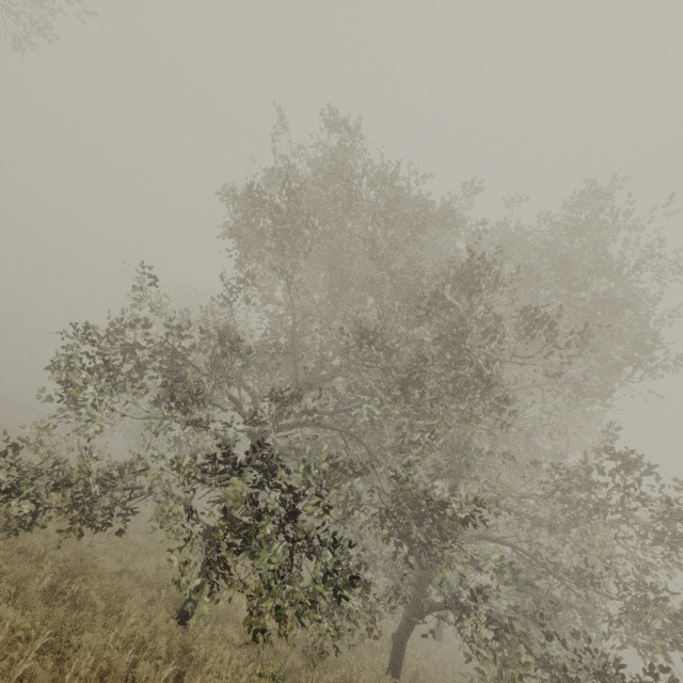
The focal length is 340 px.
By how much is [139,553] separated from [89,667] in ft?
18.2

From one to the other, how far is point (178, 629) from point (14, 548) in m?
4.31

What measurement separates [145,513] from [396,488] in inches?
522

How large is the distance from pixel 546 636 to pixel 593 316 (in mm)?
8263

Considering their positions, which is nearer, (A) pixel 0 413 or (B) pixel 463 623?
(B) pixel 463 623

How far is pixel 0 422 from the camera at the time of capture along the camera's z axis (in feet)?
75.9

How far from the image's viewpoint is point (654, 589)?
7.40 m

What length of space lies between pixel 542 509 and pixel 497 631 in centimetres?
312

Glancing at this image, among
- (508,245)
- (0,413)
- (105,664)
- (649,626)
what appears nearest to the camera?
(105,664)

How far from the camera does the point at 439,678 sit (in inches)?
471

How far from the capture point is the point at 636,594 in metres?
8.14

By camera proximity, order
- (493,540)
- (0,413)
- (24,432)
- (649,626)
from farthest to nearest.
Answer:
(0,413) > (24,432) > (493,540) > (649,626)

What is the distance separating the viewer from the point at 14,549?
7969mm

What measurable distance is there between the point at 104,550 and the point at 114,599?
9.23ft

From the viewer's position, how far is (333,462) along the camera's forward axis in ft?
24.0

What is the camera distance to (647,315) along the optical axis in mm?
10086

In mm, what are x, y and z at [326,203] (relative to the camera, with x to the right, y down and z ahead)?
(-484, -4319, 10672)

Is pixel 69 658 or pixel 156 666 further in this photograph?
pixel 156 666

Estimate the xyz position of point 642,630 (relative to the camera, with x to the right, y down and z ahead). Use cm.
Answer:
(703, 673, 796)

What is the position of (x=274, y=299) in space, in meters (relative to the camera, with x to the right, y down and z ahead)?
(-1.76, -1.11, 9.01)

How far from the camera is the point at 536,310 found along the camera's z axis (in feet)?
22.9

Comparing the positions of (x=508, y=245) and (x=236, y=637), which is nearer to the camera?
(x=236, y=637)

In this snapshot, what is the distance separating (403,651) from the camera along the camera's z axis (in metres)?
9.72
